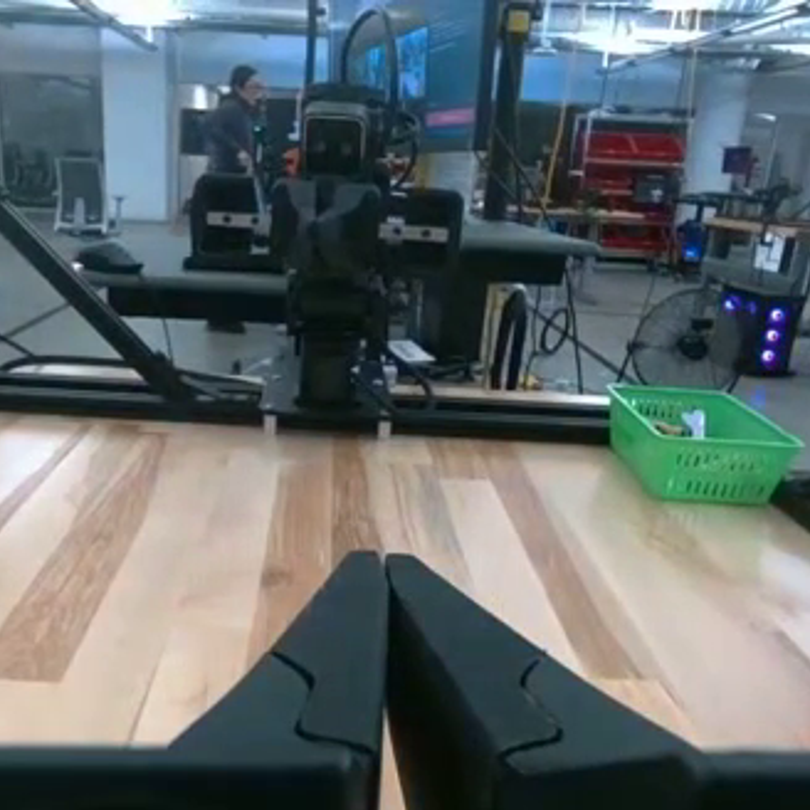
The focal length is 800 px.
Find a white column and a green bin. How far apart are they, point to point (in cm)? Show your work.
White column: pixel (727, 85), depth ~ 469.0 cm
Green bin: pixel (727, 467), depth ~ 62.7 cm
Gap in the image plane ~ 304.1 cm
Depth gap = 469.0 - 62.7 = 406.3 cm
Total distance = sqrt(gap in the image plane**2 + depth gap**2) = sqrt(304.1**2 + 406.3**2) = 507.5 cm
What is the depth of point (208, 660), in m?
0.41
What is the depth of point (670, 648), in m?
0.44
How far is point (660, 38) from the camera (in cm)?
465.3
